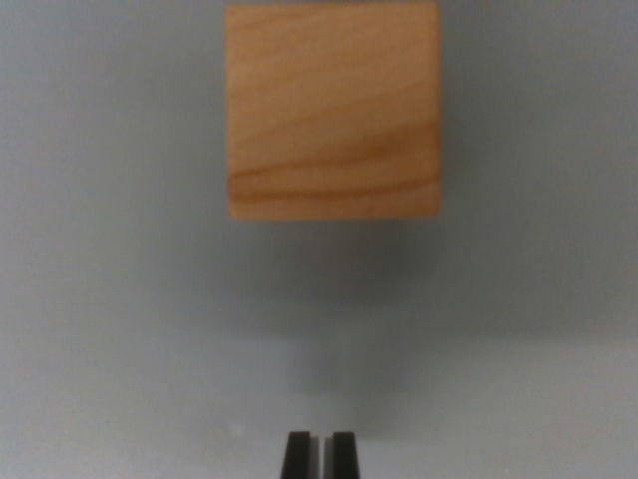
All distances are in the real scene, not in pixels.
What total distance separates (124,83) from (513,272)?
0.386ft

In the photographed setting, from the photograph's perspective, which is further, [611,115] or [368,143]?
[611,115]

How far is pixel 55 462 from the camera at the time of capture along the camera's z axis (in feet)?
0.559

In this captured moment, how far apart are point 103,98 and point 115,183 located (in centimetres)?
2.3

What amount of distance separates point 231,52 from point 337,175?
0.032 metres

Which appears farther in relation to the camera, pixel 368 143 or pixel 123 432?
pixel 123 432

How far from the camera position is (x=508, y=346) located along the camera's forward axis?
170 mm

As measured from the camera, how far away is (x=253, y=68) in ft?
0.405

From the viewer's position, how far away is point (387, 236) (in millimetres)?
168

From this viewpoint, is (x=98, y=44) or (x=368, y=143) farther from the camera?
(x=98, y=44)

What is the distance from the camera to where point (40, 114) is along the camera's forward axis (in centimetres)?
16.4

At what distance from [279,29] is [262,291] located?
7.2 centimetres

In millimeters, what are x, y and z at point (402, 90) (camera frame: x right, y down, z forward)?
(16, -32, 124)

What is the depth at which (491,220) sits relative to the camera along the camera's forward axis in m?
0.168

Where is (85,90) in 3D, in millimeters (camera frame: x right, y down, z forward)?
(-63, -41, 164)

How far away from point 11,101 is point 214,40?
5.6cm

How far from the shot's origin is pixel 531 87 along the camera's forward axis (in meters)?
0.166

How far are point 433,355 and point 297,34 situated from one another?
0.094m

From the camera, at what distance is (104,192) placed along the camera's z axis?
16.6 centimetres

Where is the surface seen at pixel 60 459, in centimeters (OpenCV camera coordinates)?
(-7.3, 5.9, 17.0)

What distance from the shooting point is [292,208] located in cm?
12.6
